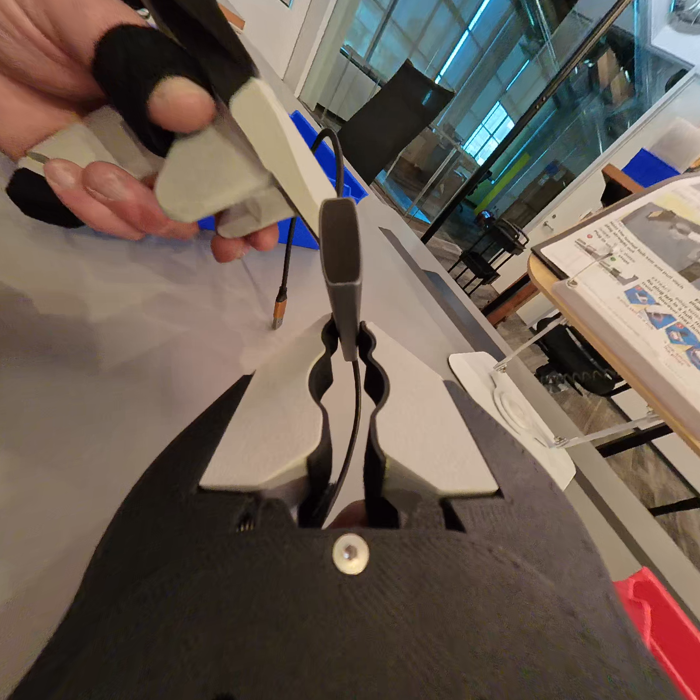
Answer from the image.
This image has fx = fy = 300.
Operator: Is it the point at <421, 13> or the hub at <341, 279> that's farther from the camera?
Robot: The point at <421, 13>.
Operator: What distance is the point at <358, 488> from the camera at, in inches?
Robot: 9.2 inches.
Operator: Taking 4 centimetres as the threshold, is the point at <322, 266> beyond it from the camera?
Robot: Yes.
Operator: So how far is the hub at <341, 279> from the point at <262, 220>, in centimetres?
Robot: 12.5 centimetres.
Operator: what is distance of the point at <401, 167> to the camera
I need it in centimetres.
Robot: 481.3 centimetres.
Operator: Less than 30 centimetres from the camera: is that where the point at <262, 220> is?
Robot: Yes.
